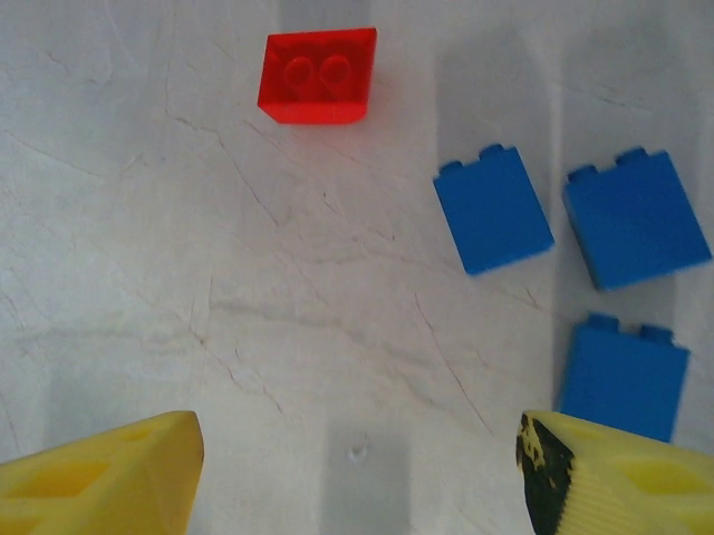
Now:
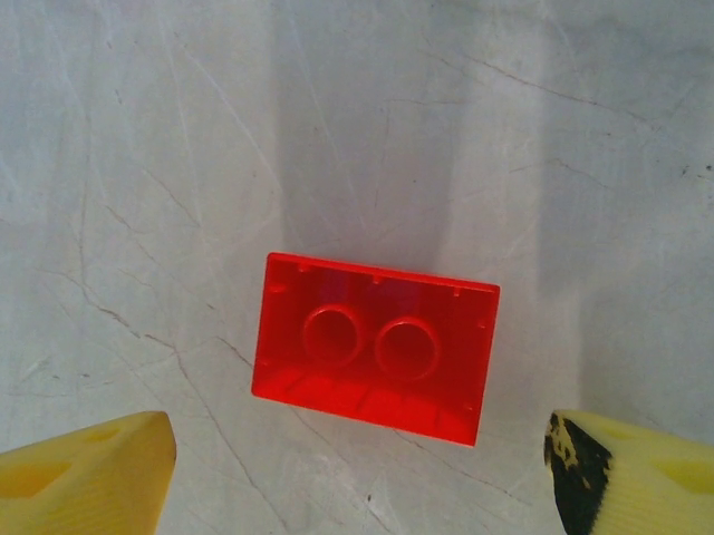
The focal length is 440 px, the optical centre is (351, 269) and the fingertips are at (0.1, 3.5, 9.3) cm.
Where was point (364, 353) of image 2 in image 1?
[314, 78]
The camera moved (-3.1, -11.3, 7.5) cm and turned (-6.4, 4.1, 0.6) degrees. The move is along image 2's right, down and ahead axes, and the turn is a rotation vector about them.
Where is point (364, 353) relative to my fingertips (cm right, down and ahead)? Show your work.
In image 1: (314, 78)
Lens distortion: small
With the camera's turn undone = (314, 78) rotated by (6.4, -4.1, -0.6) degrees = (277, 15)
Shift in y = 15 - 353 = -338 px
Pixels from centre = 15 - 269 = -254 px
Depth = (focal length × move down - pixels from centre × move ahead) / shift = (440 × (-11.3) - (-254) × 7.5) / (-338) = (-4972 - (-1905)) / (-338) = -3067 / (-338) = 9.1 cm
Right of the camera = (x - centre x) × depth / focal length = (364 - 351) × 9.1 / 440 = 0.3 cm
Down from the camera = (y - centre y) × depth / focal length = (353 - 269) × 9.1 / 440 = 1.7 cm
Offset = (right, down, depth) - fingertips = (0.3, 1.7, 9.1) - (0.1, 3.5, 9.3) = (0.2, -1.8, -0.2) cm
Between the fingers? maybe
